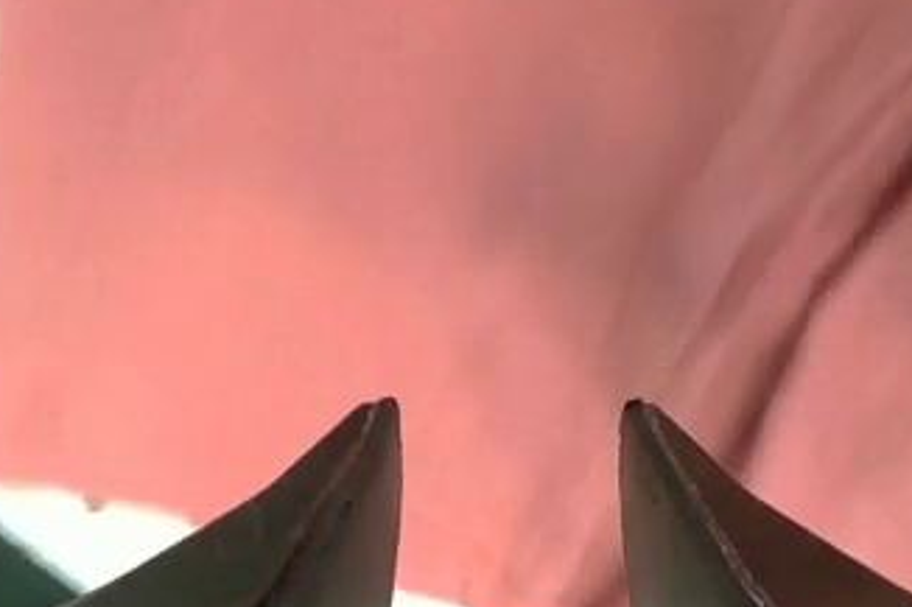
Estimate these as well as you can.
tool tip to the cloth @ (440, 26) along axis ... 54 mm
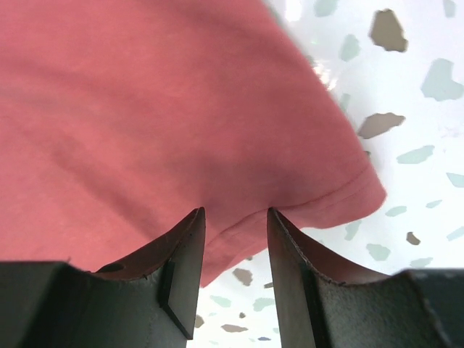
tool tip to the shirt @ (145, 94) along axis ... 29 mm
